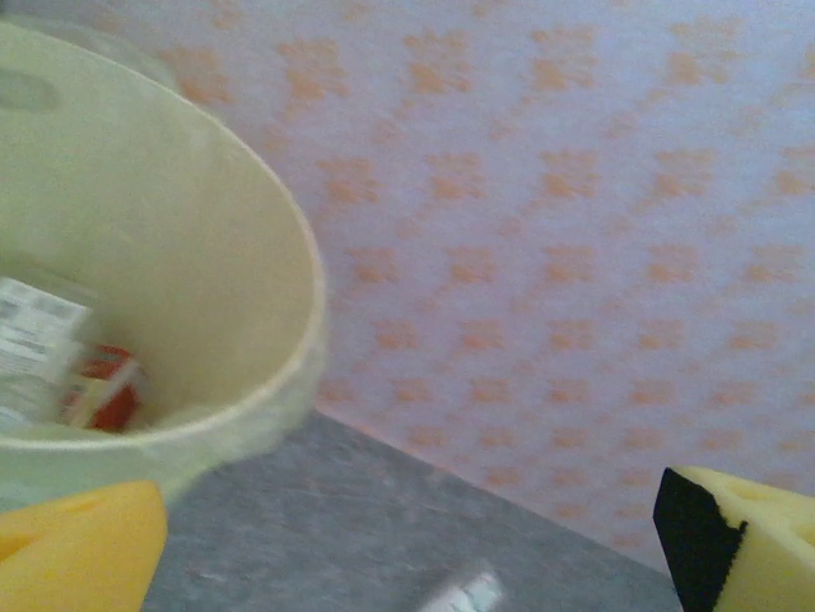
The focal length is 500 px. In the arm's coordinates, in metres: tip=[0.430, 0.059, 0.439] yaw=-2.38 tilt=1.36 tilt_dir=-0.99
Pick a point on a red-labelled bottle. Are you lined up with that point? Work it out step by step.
Red-labelled bottle: at (108, 388)
Spot straight below the gripper: below the picture
Gap right in the picture ≈ -0.049 m
Gap up in the picture ≈ 0.217 m
Picture right, in the arm's axes = (cos(yaw), sin(yaw)) = (cos(-2.38), sin(-2.38)) = (-0.724, -0.690)
Picture up, in the arm's axes = (-sin(yaw), cos(yaw)) = (0.690, -0.724)
Move = gap right × picture right + gap up × picture up = -0.049 × (-0.724, -0.690) + 0.217 × (0.690, -0.724) = (0.185, -0.123) m
New position = tip + move = (0.430, 0.059) + (0.185, -0.123) = (0.615, -0.064) m
Length of the move = √(0.185² + (-0.123)²) = 0.222 m
Lined up (within 0.02 m)? 0.222 ≥ 0.02, so no
